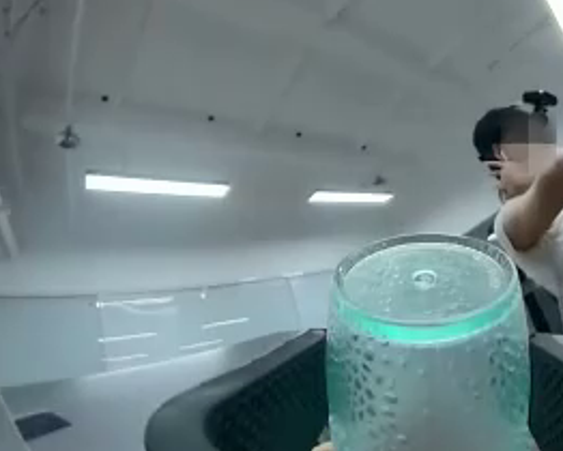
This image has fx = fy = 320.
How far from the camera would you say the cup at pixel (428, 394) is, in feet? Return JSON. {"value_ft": 0.2}
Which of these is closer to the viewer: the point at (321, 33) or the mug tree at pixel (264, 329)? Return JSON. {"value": null}
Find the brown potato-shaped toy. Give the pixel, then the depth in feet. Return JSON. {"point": null, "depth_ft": null}
